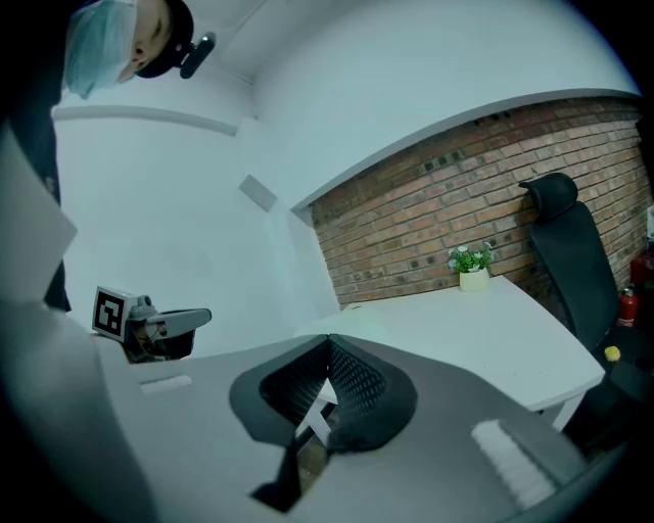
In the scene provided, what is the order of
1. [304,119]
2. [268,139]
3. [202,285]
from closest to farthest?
[202,285], [304,119], [268,139]

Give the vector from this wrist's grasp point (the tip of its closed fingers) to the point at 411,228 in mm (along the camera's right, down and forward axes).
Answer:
(385, -200, 562)

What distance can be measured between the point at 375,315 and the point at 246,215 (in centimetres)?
85.8

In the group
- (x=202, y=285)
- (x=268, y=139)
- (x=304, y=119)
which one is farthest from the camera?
(x=268, y=139)

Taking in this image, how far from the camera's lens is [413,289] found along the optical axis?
704 millimetres

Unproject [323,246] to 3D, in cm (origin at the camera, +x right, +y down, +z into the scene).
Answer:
(-4.4, -8.3, 97.3)

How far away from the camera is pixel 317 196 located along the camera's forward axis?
838 mm

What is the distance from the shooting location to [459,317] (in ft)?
1.273

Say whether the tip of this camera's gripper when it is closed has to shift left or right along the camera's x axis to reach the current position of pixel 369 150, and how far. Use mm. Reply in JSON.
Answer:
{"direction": "right", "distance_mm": 172}

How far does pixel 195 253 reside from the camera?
1.830 feet

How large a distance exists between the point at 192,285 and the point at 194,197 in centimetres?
43.3

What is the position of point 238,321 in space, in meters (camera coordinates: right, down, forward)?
(-0.427, 0.287, 0.631)

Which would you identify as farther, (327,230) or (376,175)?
(327,230)

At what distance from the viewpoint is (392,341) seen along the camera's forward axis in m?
0.428

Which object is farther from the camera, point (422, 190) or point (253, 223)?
point (253, 223)

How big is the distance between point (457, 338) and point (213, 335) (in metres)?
0.863

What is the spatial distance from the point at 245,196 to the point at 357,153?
66.8 centimetres

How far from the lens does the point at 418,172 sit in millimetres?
597

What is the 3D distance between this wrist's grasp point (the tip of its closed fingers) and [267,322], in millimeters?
754

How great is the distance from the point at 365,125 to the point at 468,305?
826mm

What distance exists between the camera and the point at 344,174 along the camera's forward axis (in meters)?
0.677

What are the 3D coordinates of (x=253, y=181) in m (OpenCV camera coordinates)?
(-0.425, -0.437, 0.756)

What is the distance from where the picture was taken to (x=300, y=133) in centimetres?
73.4

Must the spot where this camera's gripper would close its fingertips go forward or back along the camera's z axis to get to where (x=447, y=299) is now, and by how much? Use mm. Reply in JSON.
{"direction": "forward", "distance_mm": 413}

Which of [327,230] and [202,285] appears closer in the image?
[202,285]

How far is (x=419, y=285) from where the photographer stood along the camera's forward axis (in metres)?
0.683

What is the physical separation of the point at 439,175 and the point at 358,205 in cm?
42.5
